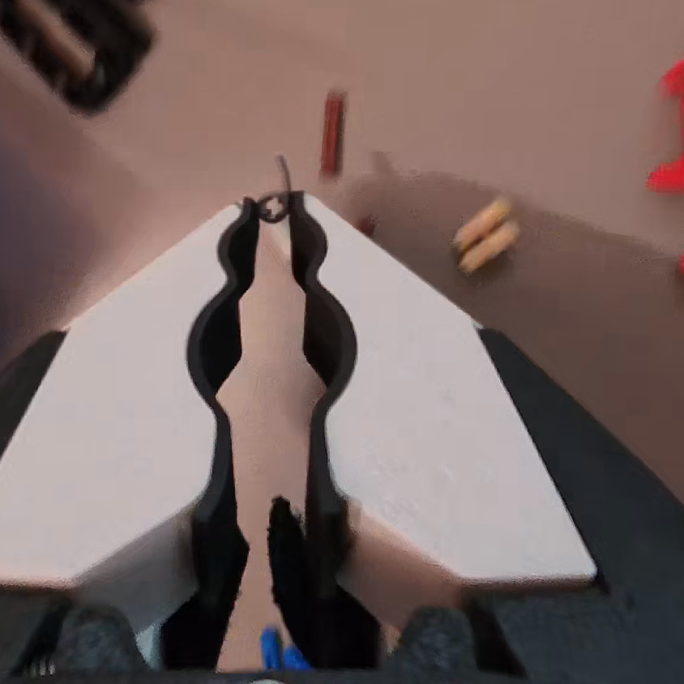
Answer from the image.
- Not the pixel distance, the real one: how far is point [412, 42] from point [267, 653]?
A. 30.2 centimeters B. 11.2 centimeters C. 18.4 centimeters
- C
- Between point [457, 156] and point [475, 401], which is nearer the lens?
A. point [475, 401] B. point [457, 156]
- A
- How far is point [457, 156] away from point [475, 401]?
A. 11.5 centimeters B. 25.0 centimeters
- A
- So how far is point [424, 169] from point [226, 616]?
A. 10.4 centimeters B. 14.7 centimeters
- B
